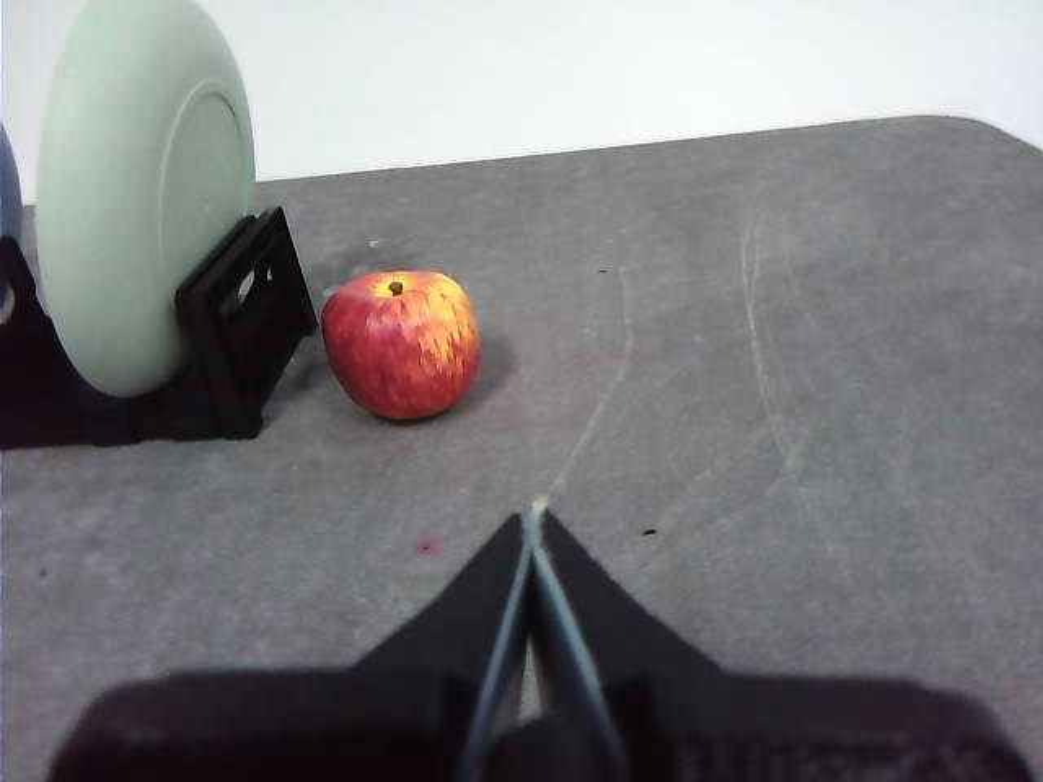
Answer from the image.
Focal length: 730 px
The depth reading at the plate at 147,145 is 29.6 cm.
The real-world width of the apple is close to 7.3 cm.
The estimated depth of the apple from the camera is 33.1 cm.
